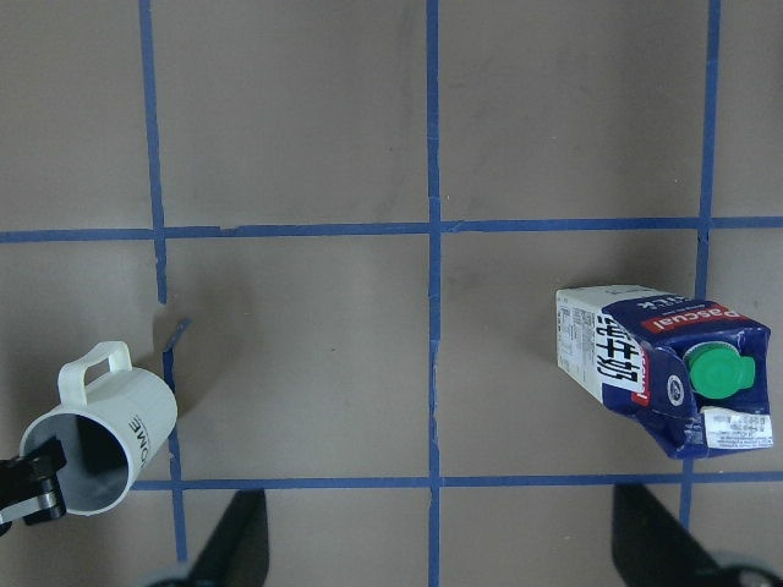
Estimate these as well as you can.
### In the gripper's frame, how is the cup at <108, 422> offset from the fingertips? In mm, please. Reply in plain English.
Using the gripper's own axes, the move from the fingertips to the cup at <108, 422> is 221 millimeters left, 65 millimeters down and 249 millimeters forward.

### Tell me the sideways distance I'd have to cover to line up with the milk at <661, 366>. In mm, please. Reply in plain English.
The left-right offset of the milk at <661, 366> with respect to the end effector is 150 millimeters right.

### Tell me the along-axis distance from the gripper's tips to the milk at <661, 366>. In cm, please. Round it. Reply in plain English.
Projected onto the approach axis, the distance from the fingertips to the milk at <661, 366> comes to 19 centimeters.

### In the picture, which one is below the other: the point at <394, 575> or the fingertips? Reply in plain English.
The point at <394, 575> appears below the fingertips in the picture.

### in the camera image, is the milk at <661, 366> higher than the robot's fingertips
Yes.

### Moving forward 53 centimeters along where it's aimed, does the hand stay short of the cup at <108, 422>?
No.

